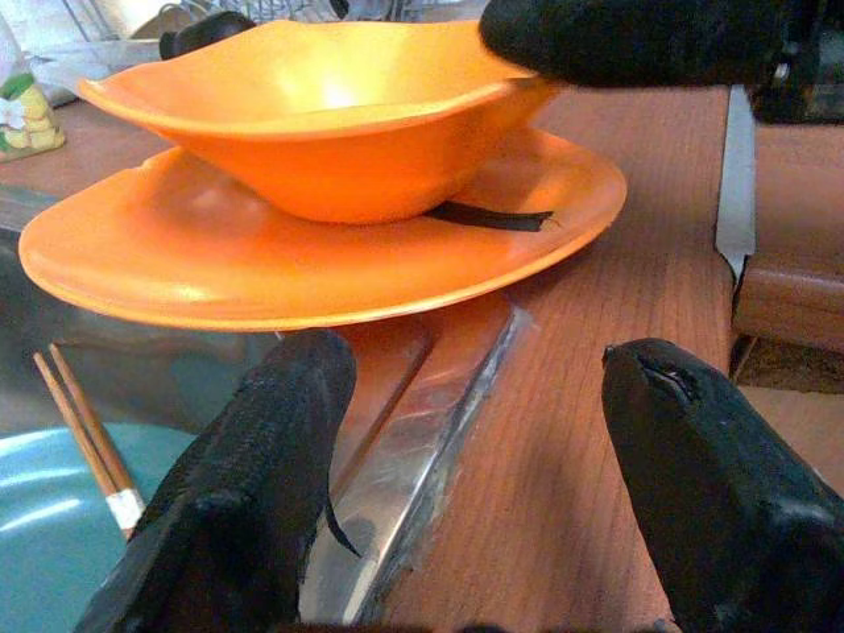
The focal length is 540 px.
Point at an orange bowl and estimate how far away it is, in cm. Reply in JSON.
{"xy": [350, 121], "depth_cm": 14.3}
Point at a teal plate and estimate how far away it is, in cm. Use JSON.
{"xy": [42, 511], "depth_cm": 26.8}
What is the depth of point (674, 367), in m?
0.083
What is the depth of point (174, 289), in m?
0.178
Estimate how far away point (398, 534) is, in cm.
12.6
